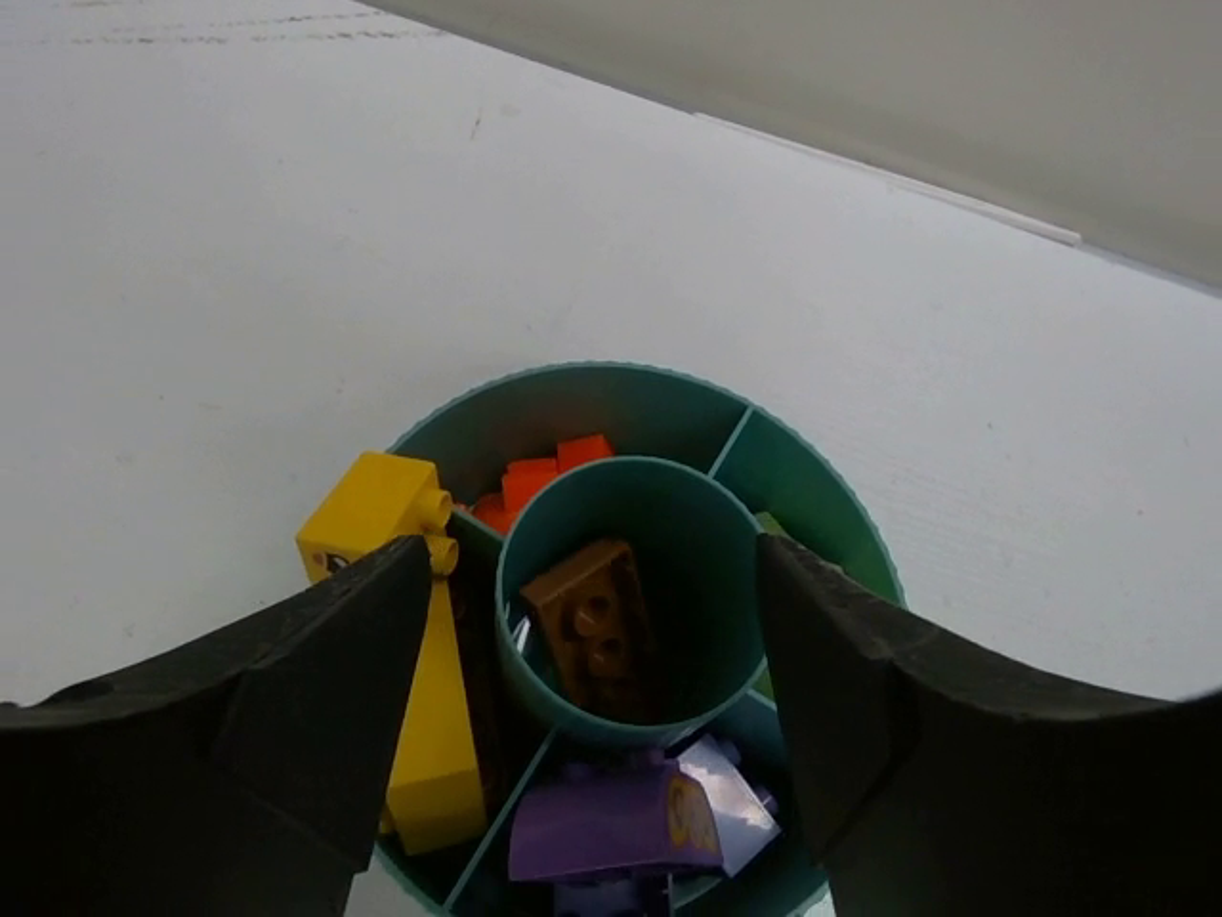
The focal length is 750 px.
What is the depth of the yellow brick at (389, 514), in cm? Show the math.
Real size ≈ 3.0 cm
Opposite edges: (310, 519), (450, 511)
Size in the image = √((450 − 310)² + (519 − 511)²) = 140 px
Distance from the camera = focal length × real size / size in the image = 750 × 3.0 / 140 = 16.1 cm
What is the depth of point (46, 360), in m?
0.291
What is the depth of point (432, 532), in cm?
17.5
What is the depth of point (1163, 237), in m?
0.432
